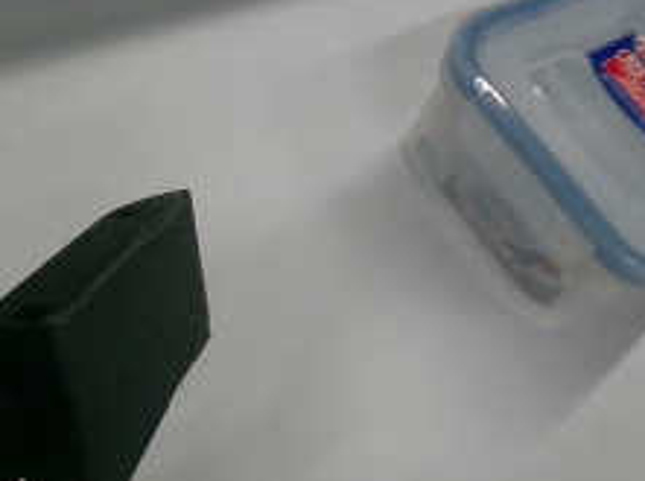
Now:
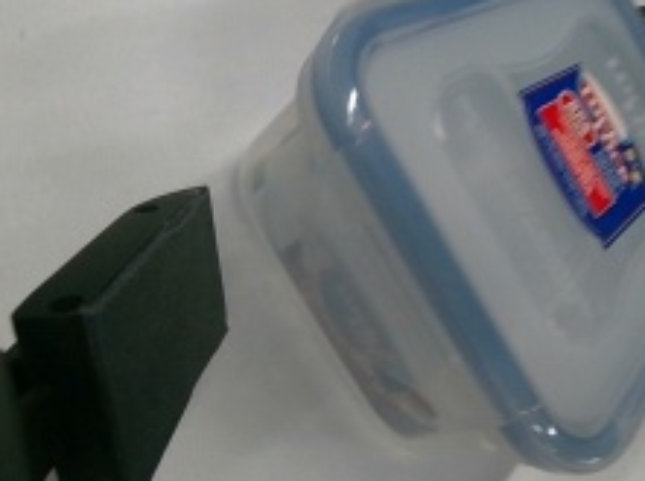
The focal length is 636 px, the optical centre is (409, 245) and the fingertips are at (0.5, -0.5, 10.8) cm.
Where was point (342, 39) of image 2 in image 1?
[462, 39]
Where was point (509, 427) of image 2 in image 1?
[600, 252]
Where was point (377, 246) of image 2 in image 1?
[502, 157]
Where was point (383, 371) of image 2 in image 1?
[519, 247]
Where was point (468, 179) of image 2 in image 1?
[557, 112]
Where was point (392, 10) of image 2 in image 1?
[491, 15]
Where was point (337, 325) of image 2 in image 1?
[486, 225]
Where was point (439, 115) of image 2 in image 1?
[531, 74]
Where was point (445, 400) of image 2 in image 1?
[559, 249]
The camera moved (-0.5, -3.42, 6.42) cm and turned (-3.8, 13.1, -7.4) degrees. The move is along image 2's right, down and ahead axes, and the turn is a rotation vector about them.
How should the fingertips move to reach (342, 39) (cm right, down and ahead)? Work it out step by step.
Match in image 1: (462, 39)
Lens distortion: small
Corrected for the turn = (462, 39) rotated by (3.8, -13.1, 7.4) degrees = (345, -10)
Disparity in y = -10 - 39 = -49 px
Pixels from centre = -10 - 245 = -255 px
Depth = (focal length × move down - pixels from centre × move ahead) / disparity = (636 × (-3.42) - (-255) × 6.42) / (-49) = (-2175.12 - (-1637.1)) / (-49) = -538.02 / (-49) = 11.0 cm
Right of the camera = (x - centre x) × depth / focal length = (342 - 409) × 11.0 / 636 = -1.2 cm
Down from the camera = (y - centre y) × depth / focal length = (39 - 245) × 11.0 / 636 = -3.6 cm
Offset = (right, down, depth) - fingertips = (-1.2, -3.6, 11.0) - (0.5, -0.5, 10.8) = (-1.7, -3.1, 0.2) cm
Between the fingers? no
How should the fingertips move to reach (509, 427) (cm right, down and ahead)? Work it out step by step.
Match in image 1: (600, 252)
Lens distortion: small
Corrected for the turn = (600, 252) rotated by (3.8, -13.1, 7.4) degrees = (450, 225)
Disparity in y = 225 - 427 = -202 px
Pixels from centre = 225 - 245 = -20 px
Depth = (focal length × move down - pixels from centre × move ahead) / disparity = (636 × (-3.42) - (-20) × 6.42) / (-202) = (-2175.12 - (-128.4)) / (-202) = -2046.72 / (-202) = 10.1 cm
Right of the camera = (x - centre x) × depth / focal length = (509 - 409) × 10.1 / 636 = 1.6 cm
Down from the camera = (y - centre y) × depth / focal length = (427 - 245) × 10.1 / 636 = 2.9 cm
Offset = (right, down, depth) - fingertips = (1.6, 2.9, 10.1) - (0.5, -0.5, 10.8) = (1.1, 3.4, -0.7) cm
Between the fingers? no
